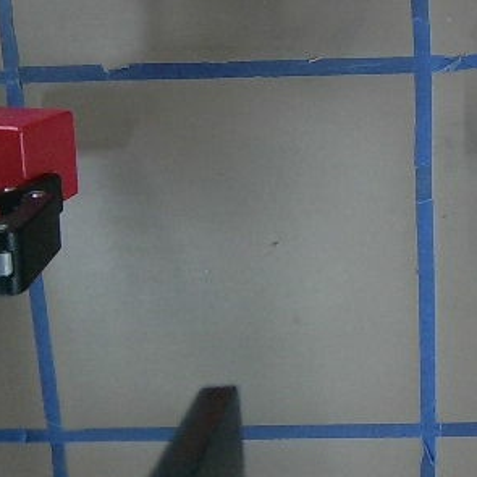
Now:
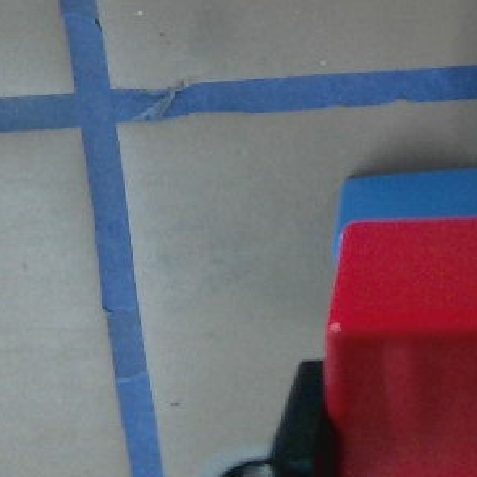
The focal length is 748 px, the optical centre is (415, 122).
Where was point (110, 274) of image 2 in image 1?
[420, 147]
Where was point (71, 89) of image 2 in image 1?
[412, 54]
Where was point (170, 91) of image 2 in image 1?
[459, 57]
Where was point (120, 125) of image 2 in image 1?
[433, 73]
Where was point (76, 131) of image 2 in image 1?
[412, 75]
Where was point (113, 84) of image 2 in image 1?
[432, 53]
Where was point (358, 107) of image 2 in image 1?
out of view
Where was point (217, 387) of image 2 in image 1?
[465, 209]
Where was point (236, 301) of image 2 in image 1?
out of view
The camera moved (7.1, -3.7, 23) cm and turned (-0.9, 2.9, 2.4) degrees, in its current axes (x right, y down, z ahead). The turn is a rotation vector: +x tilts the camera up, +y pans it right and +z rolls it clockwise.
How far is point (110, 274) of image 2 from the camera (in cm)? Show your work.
Match in image 1: (420, 147)
Lens distortion: small
Without the rotation = (420, 147) rotated by (0.9, -2.9, -2.4) degrees = (383, 136)
Shift in x = 383 − 110 = 273 px
Pixels from centre = 383 − 415 = -32 px
Depth = (focal length × move right − pixels from centre × move ahead) ÷ shift = (748 × 7.1 − (-32) × 23) ÷ 273 = (5310.8 − (-736)) ÷ 273 = 6046.8 ÷ 273 = 22.1 cm
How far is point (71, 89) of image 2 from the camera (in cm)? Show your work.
Match in image 1: (412, 54)
Lens distortion: small
Without the rotation = (412, 54) rotated by (0.9, -2.9, -2.4) degrees = (371, 43)
Shift in x = 371 − 71 = 300 px
Pixels from centre = 371 − 415 = -44 px
Depth = (focal length × move right − pixels from centre × move ahead) ÷ shift = (748 × 7.1 − (-44) × 23) ÷ 300 = (5310.8 − (-1012)) ÷ 300 = 6322.8 ÷ 300 = 21.1 cm
